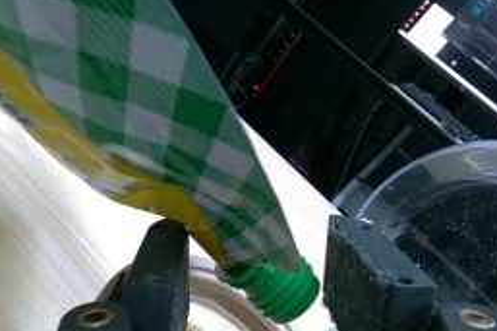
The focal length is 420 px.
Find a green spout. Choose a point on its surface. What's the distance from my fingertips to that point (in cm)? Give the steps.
Where the fingertips would meet: at (254, 247), depth ≈ 11.2 cm
Green spout: at (281, 287), depth ≈ 10.8 cm
Forward = object depth - fingertip depth = 10.8 - 11.2 = -0.4 cm
Right of the fingertips ≈ 0.6 cm
Down from the fingertips ≈ 1.0 cm
Distance = sqrt(forward^2 + right^2 + down^2) = sqrt((-0.4)^2 + 0.6^2 + 1.0^2) = 1.2 cm
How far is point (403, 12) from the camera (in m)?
1.579
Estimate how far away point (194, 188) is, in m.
0.097
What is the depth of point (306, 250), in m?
0.414
